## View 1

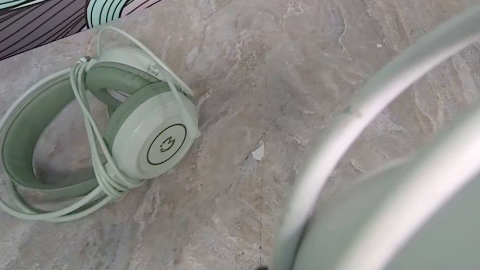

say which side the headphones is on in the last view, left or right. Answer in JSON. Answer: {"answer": "left"}
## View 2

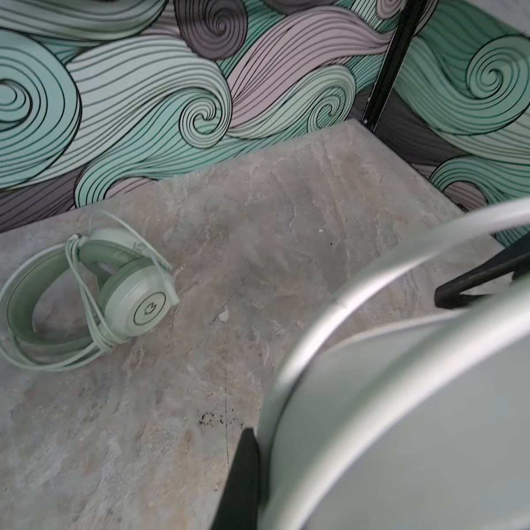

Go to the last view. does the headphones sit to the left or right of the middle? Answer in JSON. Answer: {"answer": "left"}
